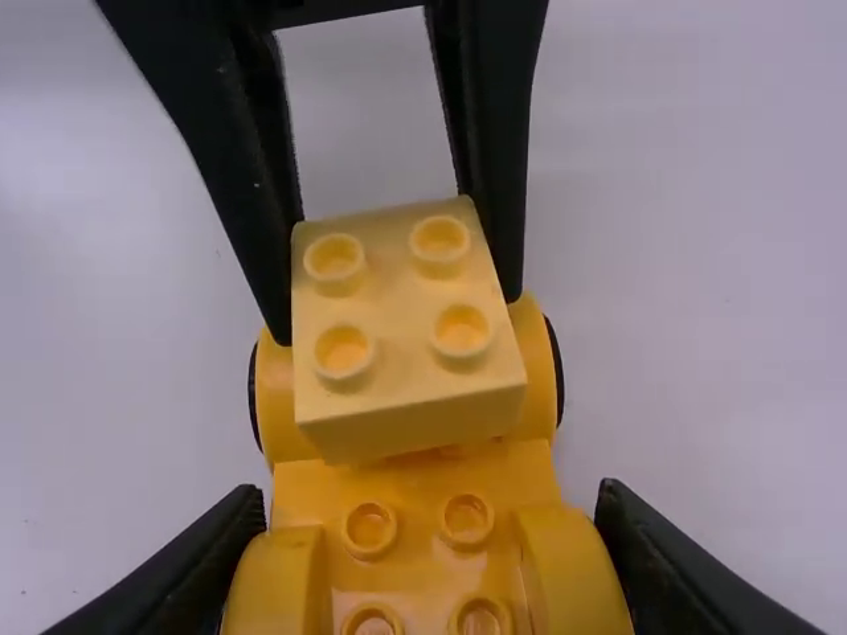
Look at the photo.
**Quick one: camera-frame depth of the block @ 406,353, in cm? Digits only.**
7.8

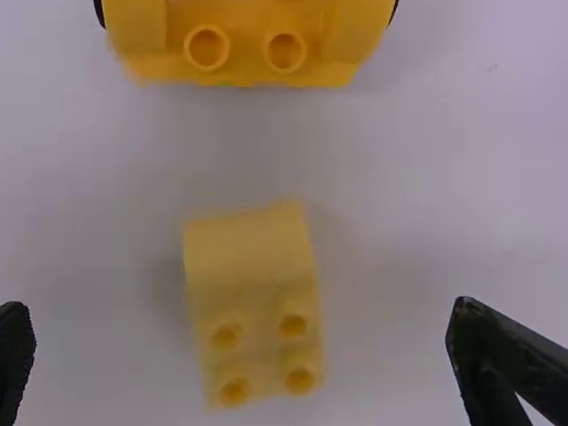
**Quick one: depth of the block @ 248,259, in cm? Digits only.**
10.3

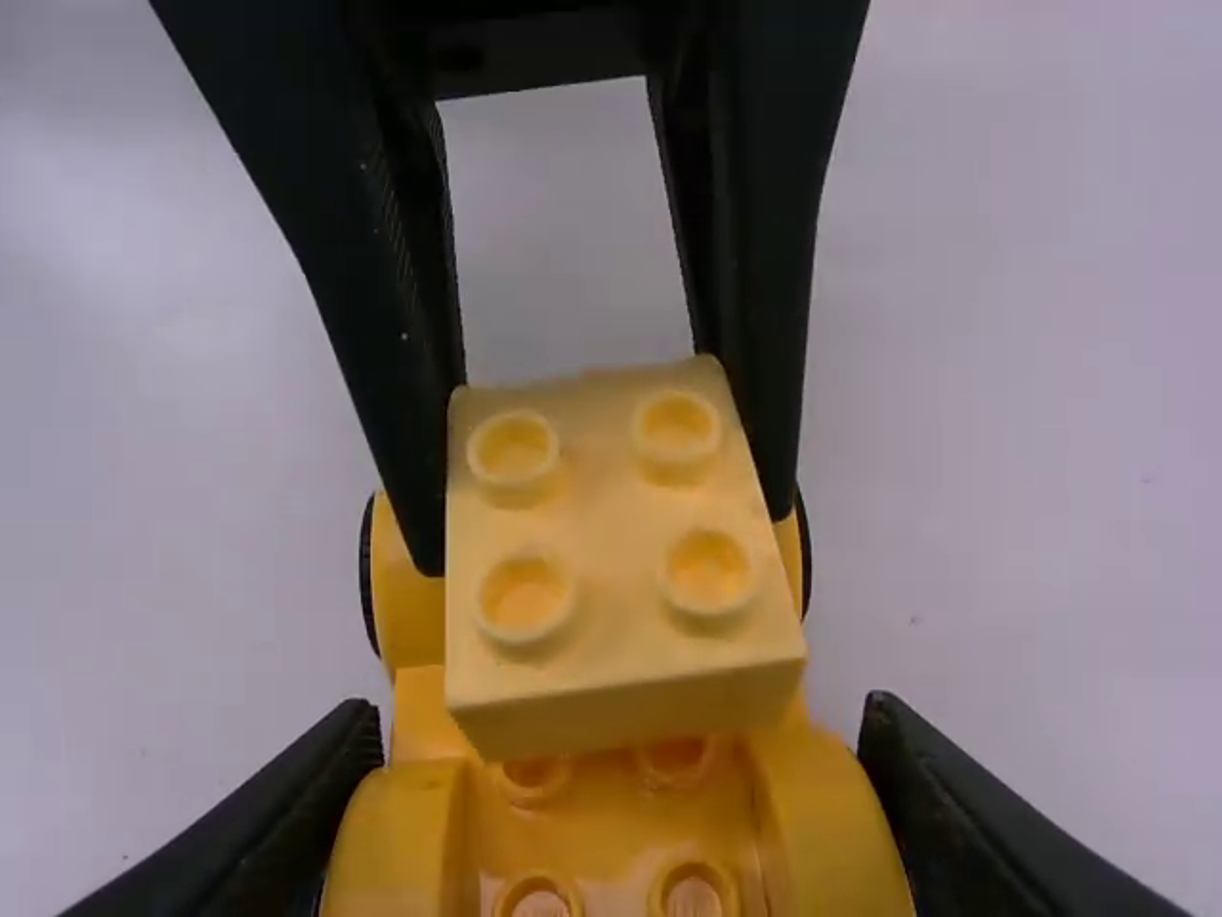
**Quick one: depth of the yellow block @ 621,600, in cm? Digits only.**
7.2

